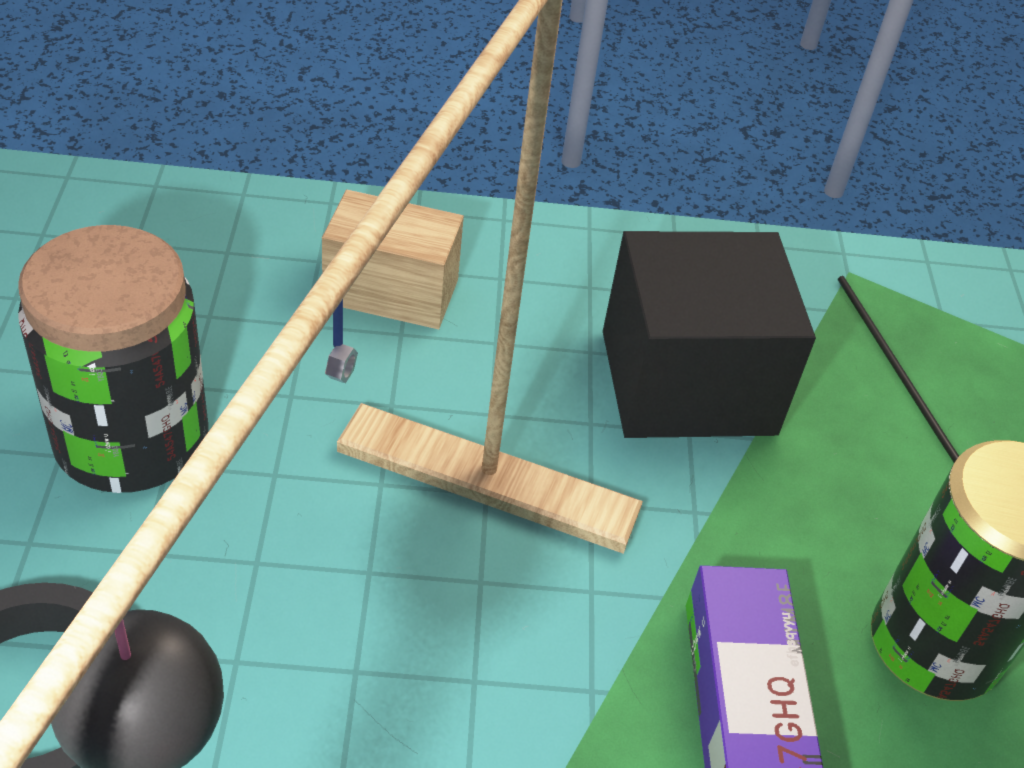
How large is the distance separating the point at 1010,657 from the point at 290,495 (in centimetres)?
35.6

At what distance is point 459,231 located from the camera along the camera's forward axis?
29.42 inches

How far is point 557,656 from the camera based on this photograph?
618mm

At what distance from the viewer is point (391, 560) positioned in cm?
64.6

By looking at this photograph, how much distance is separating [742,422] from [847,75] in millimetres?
1511

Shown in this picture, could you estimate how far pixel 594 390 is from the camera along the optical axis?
73.7cm

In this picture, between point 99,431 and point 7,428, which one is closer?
point 99,431

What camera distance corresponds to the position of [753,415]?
70.8 cm

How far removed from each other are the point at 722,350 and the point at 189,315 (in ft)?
0.873

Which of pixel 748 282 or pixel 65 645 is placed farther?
pixel 748 282

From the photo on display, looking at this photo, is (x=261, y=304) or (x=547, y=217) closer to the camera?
(x=261, y=304)

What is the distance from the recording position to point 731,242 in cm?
71.0

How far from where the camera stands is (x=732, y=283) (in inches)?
27.06

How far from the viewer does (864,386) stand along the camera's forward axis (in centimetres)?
75.7

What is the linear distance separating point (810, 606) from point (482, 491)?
17.5 centimetres

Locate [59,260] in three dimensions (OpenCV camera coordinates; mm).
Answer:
(-209, -57, 598)

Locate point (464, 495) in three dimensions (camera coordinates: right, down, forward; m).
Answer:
(-0.025, 0.058, 0.673)
